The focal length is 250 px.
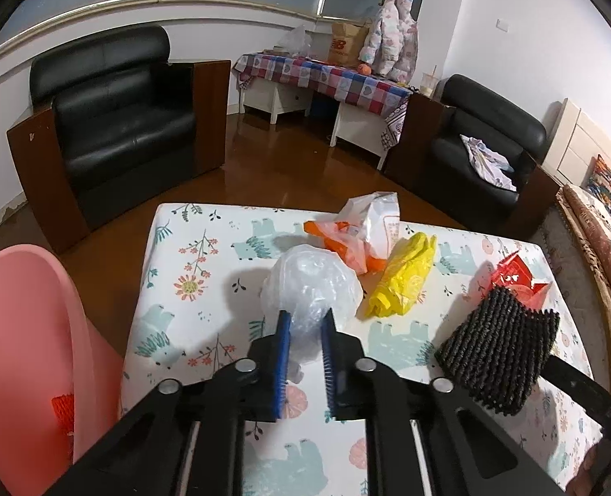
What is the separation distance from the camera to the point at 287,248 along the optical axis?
19.5 centimetres

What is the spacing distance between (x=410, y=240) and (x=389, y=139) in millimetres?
1231

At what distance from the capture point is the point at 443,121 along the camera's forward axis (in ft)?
3.524

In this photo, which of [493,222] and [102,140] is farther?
[493,222]

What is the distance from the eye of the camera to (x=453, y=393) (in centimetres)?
5.8

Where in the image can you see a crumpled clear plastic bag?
[310,285]

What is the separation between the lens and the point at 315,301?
0.119 meters

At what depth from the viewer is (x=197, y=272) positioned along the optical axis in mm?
165

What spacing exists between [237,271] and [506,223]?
1327mm

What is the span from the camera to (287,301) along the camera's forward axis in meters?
0.120

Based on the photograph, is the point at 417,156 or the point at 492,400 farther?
the point at 417,156

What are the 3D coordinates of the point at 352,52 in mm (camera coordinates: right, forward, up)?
(313, 1311, 1314)

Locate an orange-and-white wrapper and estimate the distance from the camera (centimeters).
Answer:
(357, 236), 17.0 centimeters

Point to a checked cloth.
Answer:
(325, 76)

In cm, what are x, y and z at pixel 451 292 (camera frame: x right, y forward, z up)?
(13.3, 20.1, -4.0)

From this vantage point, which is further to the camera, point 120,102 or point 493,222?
point 493,222

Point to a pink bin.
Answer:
[24, 351]

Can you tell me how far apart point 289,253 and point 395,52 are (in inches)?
67.53

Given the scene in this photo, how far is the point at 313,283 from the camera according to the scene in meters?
0.123

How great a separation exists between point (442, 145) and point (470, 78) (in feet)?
2.788

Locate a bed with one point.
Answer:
[588, 244]

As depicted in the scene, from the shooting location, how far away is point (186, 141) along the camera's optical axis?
0.867 metres
